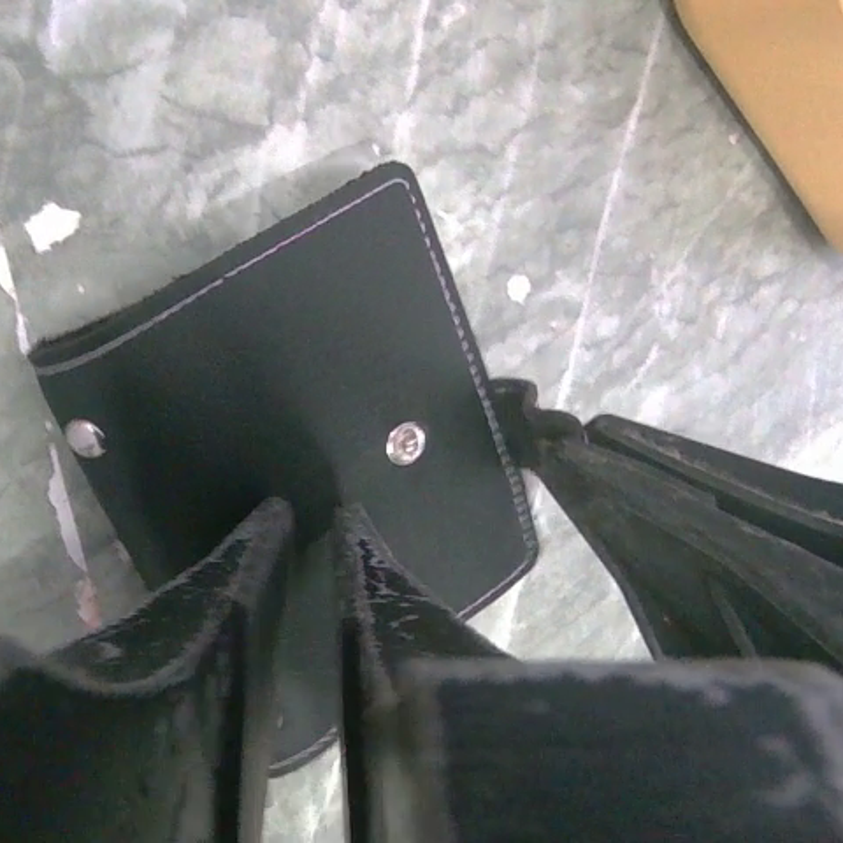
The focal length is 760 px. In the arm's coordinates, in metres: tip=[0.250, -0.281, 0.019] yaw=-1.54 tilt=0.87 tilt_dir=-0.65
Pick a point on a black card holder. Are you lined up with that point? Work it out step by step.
Black card holder: at (299, 389)
Where the gripper would land if lowered straight down: (307, 515)
Gap right in the image ≈ -0.002 m
Gap up in the image ≈ 0.026 m
Image right, in the arm's axes = (cos(yaw), sin(yaw)) = (cos(-1.54), sin(-1.54)) = (0.031, -1.000)
Image up, in the arm's axes = (-sin(yaw), cos(yaw)) = (1.000, 0.031)
Move = gap right × image right + gap up × image up = -0.002 × (0.031, -1.000) + 0.026 × (1.000, 0.031) = (0.026, 0.003) m
New position = tip + move = (0.250, -0.281) + (0.026, 0.003) = (0.276, -0.278) m
Length of the move = √(0.026² + 0.003²) = 0.026 m
Lined up (within 0.02 m)? 0.026 ≥ 0.02, so no
